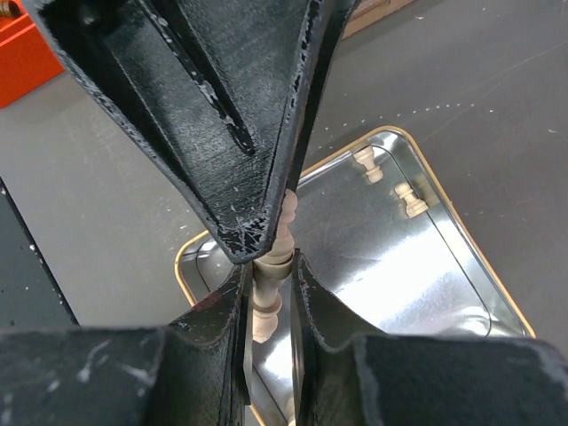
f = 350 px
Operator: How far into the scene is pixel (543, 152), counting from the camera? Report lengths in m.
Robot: 0.28 m
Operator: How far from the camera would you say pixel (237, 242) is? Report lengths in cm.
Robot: 10 cm
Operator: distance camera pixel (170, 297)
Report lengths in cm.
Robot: 28 cm
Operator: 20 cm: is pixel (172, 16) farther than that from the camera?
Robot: no
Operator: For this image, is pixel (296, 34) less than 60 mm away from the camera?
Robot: no
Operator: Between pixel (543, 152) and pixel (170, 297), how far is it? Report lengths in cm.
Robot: 33 cm
